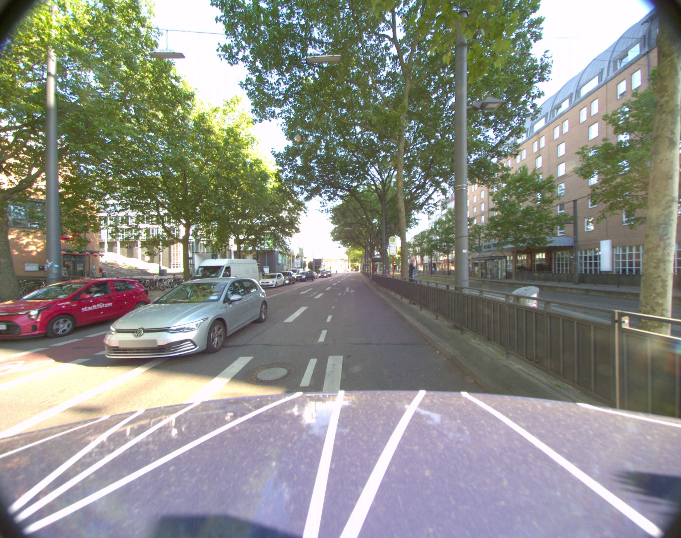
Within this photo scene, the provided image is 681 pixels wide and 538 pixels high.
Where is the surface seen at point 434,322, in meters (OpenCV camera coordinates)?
(2.54, 1.40, 6.53)

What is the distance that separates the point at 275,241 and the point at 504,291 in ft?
109

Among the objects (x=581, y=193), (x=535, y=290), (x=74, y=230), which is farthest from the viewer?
(x=581, y=193)

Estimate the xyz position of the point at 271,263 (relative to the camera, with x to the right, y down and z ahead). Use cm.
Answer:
(-1759, -204, 5937)

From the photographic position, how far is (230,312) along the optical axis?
5.36m

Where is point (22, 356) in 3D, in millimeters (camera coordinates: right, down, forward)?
(-6978, 1862, 5232)

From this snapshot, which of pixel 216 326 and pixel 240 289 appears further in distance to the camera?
pixel 240 289

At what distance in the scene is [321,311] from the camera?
9.79 metres

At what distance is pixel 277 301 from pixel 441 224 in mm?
41115

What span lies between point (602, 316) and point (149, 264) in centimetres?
7483

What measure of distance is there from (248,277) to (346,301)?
842 centimetres

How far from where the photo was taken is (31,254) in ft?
89.2

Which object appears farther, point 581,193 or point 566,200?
point 566,200

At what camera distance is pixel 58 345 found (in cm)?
607

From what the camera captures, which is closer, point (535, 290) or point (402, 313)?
point (402, 313)

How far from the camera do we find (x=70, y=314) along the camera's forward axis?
6.46m

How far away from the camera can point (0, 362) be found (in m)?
4.94

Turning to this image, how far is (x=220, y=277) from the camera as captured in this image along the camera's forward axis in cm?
1375

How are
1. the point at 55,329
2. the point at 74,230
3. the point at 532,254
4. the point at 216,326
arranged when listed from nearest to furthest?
the point at 216,326
the point at 55,329
the point at 74,230
the point at 532,254

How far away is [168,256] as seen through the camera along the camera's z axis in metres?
61.6

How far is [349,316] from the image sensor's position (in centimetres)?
850

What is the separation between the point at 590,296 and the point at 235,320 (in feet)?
60.1

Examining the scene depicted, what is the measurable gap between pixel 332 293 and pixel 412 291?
29.8 feet
